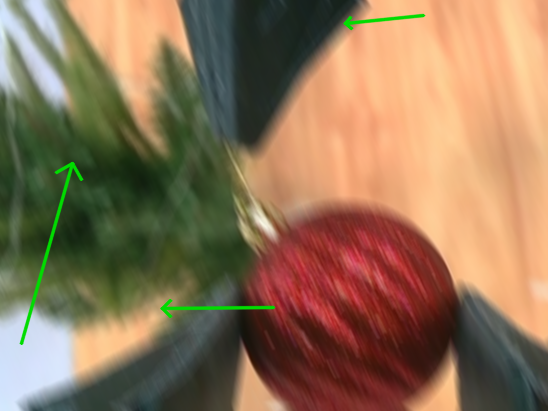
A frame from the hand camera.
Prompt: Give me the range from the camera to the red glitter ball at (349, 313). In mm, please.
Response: 124 mm

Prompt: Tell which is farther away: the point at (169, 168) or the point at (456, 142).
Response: The point at (456, 142)

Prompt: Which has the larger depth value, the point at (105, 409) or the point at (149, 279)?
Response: The point at (149, 279)

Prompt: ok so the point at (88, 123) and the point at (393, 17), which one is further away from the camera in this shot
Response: The point at (393, 17)

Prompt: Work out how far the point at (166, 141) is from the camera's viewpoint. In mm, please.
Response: 321 mm

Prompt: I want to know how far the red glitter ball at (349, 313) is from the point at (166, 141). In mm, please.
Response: 219 mm

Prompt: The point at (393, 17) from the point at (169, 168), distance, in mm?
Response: 367 mm

